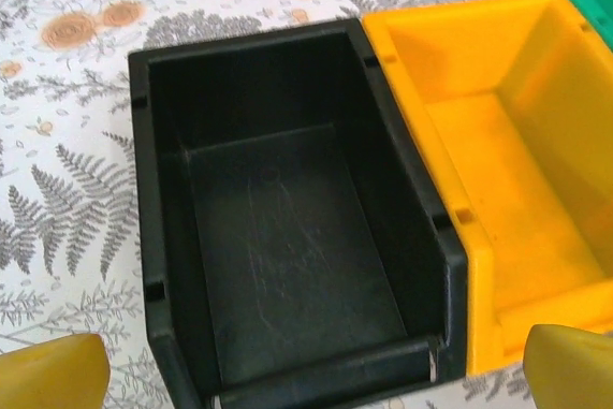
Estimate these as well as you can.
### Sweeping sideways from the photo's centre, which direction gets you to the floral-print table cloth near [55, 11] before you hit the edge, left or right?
Left.

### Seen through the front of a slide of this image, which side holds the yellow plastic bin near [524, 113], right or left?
Right.

